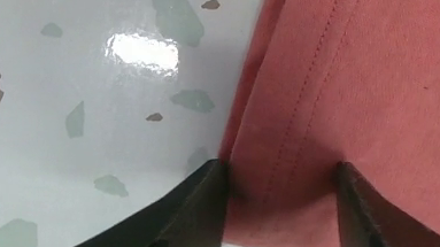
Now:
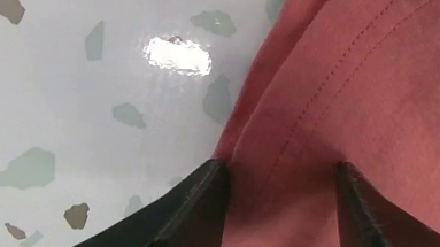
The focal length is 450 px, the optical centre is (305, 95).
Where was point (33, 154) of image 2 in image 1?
[15, 225]
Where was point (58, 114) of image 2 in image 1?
[39, 187]
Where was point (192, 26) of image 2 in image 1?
[171, 104]
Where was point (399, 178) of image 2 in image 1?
hidden
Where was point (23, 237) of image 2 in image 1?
out of view
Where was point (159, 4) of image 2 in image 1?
[138, 84]
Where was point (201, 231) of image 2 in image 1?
on the gripper
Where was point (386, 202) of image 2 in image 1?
on the gripper
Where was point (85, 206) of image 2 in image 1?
out of view
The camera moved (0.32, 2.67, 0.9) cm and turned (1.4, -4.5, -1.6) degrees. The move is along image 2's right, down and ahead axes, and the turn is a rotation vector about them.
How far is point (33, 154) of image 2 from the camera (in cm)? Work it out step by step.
Same point in image 1: (15, 225)
Lens distortion: small
Corrected for the turn = (15, 225) rotated by (-1.4, 4.5, 1.6) degrees = (57, 223)
Disparity in y = 223 - 154 = 69 px
Pixels from centre = 223 - 95 = 128 px
Depth = (focal length · move down - pixels from centre · move ahead) / disparity = (450 · 2.67 - 128 · 0.9) / 69 = (1201.5 - 115.2) / 69 = 1086.3 / 69 = 15.7 cm
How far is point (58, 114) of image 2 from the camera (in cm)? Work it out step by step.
Same point in image 1: (39, 187)
Lens distortion: small
Corrected for the turn = (39, 187) rotated by (-1.4, 4.5, 1.6) degrees = (81, 188)
Disparity in y = 188 - 114 = 74 px
Pixels from centre = 188 - 95 = 93 px
Depth = (focal length · move down - pixels from centre · move ahead) / disparity = (450 · 2.67 - 93 · 0.9) / 74 = (1201.5 - 83.7) / 74 = 1117.8 / 74 = 15.1 cm
